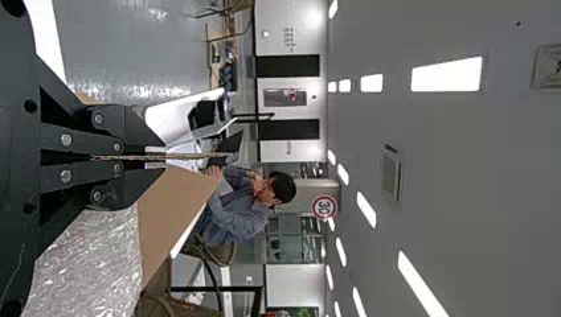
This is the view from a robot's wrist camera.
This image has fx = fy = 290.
Compared with the surface at x=401, y=112, is the surface at x=298, y=89 closer to the camera?
A) No B) Yes
A)
Compared with the surface at x=490, y=297, is the surface at x=84, y=69 closer to the camera?
A) Yes B) No
A)
Compared with the surface at x=352, y=148, is the surface at x=375, y=85 closer to the camera?
A) No B) Yes
B)
Give me the range from the camera to the surface at x=237, y=227.
A) 1.19 meters B) 1.73 meters
B)
